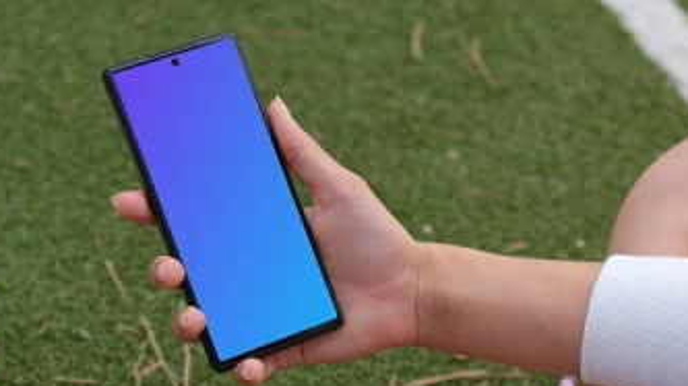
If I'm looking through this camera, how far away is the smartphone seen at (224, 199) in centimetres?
85.6 cm
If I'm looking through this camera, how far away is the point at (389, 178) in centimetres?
111.2 cm
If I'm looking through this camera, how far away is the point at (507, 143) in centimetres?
114.2 cm
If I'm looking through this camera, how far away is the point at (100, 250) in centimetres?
105.6 cm
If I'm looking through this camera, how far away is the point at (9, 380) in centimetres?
98.9 cm
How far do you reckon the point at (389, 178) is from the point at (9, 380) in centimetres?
26.7 cm
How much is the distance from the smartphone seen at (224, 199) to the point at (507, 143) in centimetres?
33.4 cm
